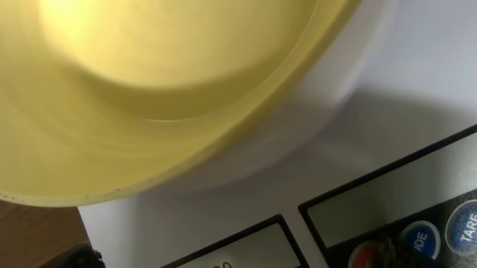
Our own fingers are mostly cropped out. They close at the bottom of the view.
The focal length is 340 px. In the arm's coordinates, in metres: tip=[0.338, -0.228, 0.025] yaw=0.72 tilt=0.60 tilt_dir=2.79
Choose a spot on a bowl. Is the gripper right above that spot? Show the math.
Bowl: pixel (133, 70)
Where the gripper would land: (249, 250)
Offset right in the image ≈ -0.031 m
Offset up in the image ≈ 0.056 m
Image right, in the arm's axes = (cos(yaw), sin(yaw)) = (cos(0.72), sin(0.72)) = (0.752, 0.659)
Image up, in the arm's axes = (-sin(yaw), cos(yaw)) = (-0.659, 0.752)
Move = offset right · image right + offset up · image up = -0.031 · (0.752, 0.659) + 0.056 · (-0.659, 0.752) = (-0.060, 0.022) m
New position = tip + move = (0.338, -0.228) + (-0.060, 0.022) = (0.278, -0.206) m
Distance to move = √((-0.060)² + 0.022²) = 0.064 m
Lined up (within 0.02 m)? 0.064 ≥ 0.02, so no
